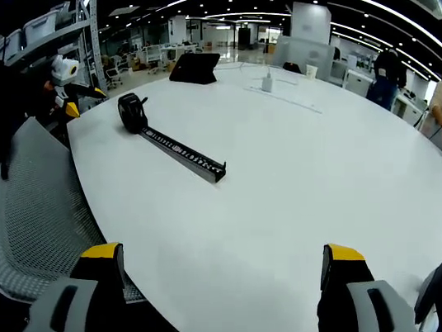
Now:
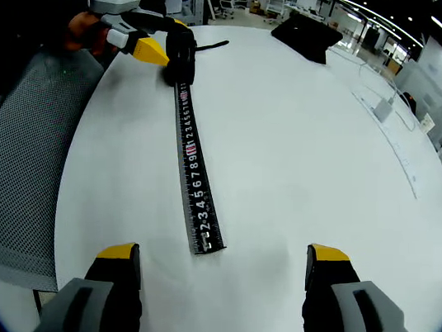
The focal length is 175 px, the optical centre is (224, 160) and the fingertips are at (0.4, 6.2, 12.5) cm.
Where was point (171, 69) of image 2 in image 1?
[131, 123]
